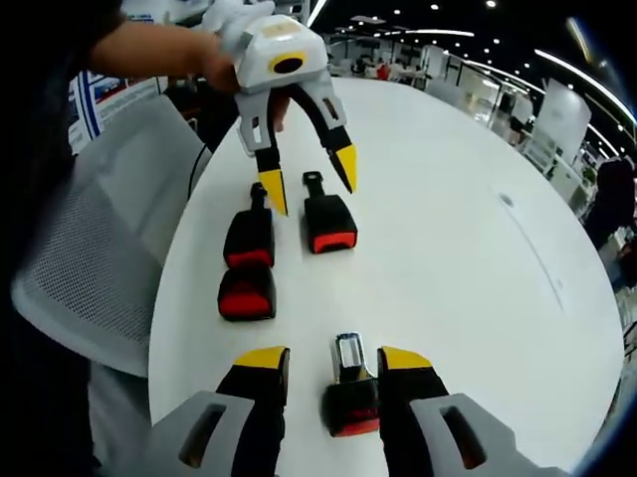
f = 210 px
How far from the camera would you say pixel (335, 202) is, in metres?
0.243 m
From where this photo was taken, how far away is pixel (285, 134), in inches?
17.0 in
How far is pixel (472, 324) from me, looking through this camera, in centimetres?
17.9 cm
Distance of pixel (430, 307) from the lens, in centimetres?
19.3 cm
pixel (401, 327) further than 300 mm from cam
No
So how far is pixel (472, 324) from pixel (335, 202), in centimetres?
21.2 cm
